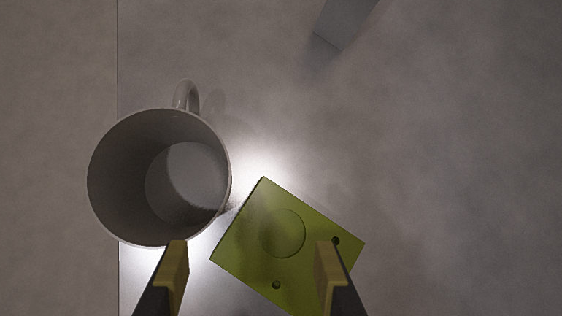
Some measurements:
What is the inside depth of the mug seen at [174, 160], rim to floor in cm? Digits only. 10.7
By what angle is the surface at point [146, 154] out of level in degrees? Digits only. 89
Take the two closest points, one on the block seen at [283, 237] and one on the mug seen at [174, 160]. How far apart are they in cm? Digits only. 1.3
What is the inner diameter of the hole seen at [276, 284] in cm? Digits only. 0.7
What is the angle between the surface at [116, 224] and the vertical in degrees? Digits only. 0
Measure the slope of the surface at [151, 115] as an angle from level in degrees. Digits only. 90
